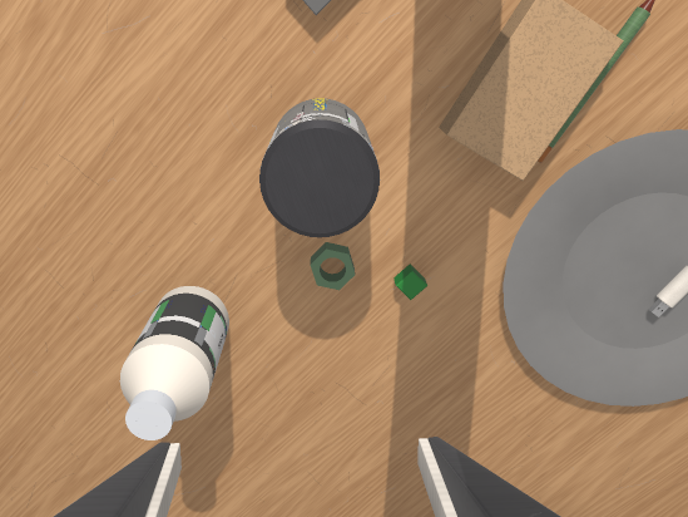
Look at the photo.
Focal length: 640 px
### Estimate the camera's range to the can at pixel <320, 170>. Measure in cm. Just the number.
38.2

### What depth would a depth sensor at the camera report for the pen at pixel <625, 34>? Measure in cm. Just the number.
45.6

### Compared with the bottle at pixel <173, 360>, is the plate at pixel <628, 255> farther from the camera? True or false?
true

